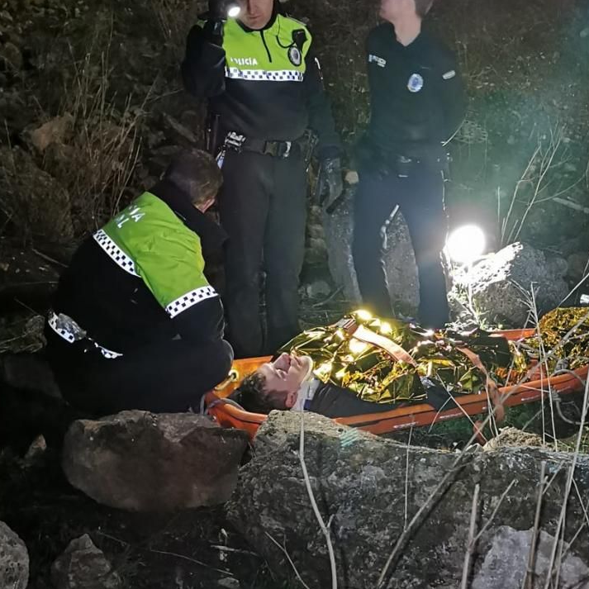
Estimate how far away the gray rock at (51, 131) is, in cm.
589.8
